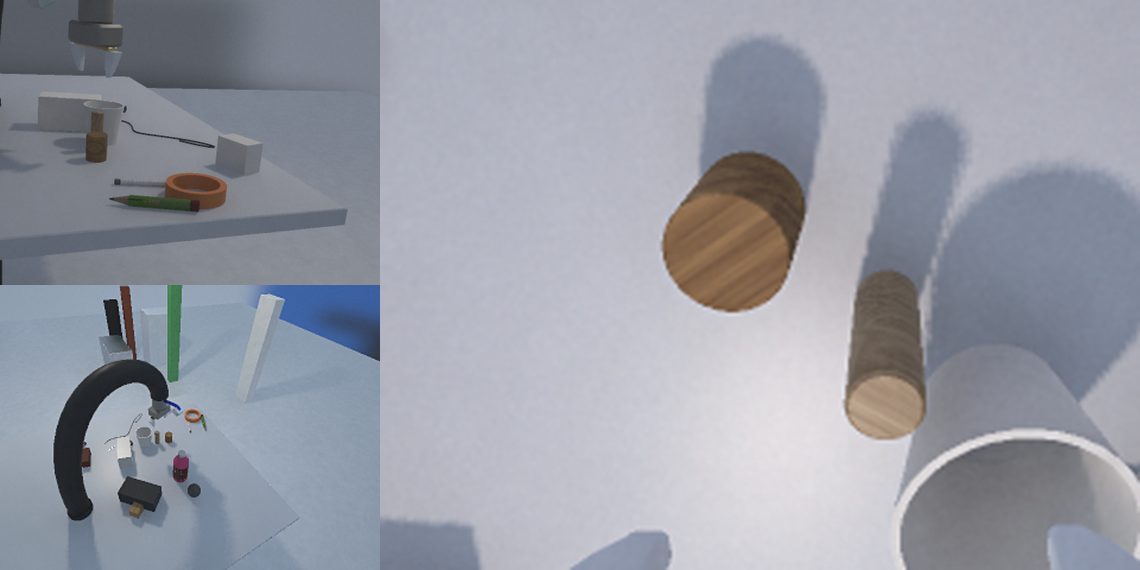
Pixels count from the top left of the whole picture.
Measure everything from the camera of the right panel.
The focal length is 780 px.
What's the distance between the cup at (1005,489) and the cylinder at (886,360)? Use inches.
~4.4 inches
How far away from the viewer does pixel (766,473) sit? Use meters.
~0.330 meters
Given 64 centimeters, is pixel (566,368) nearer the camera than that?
Yes
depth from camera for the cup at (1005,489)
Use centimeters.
~29.3 centimeters
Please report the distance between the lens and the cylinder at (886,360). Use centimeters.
~22.1 centimeters
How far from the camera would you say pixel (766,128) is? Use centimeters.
~27.3 centimeters
